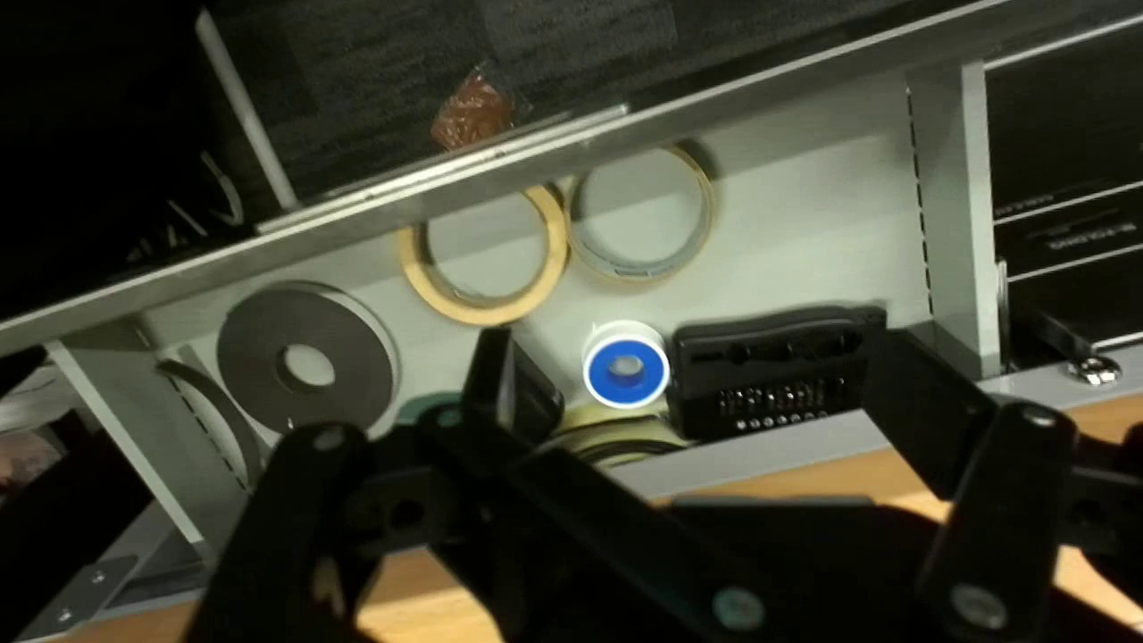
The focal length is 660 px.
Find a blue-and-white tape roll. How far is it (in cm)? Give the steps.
Location: (625, 358)
Edges: (626, 320), (626, 408)
Size in the image = 408 - 320 = 88 px
Physical size ≈ 5.7 cm
Depth = focal length * physical size / size in the image = 660 * 5.7 / 88 = 42.8 cm
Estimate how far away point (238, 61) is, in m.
1.153
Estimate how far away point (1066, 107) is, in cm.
34.6
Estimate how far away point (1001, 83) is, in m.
0.341
